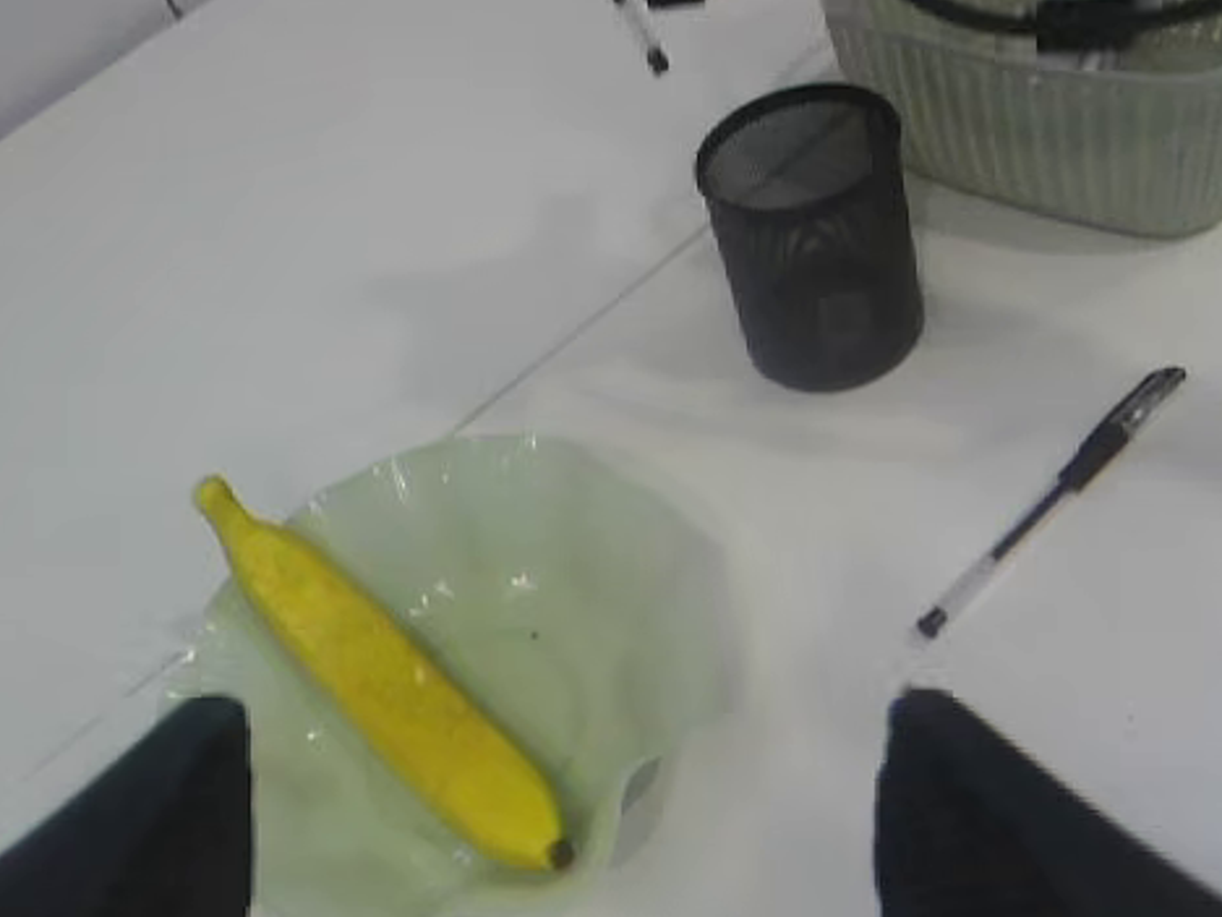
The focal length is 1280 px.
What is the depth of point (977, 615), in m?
0.481
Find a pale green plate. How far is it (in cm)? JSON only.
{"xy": [544, 573], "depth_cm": 54.1}
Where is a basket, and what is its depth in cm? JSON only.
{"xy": [1147, 147], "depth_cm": 53.0}
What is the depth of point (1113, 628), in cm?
46.1
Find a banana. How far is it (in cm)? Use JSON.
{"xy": [439, 743], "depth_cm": 47.5}
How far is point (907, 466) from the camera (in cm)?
53.5
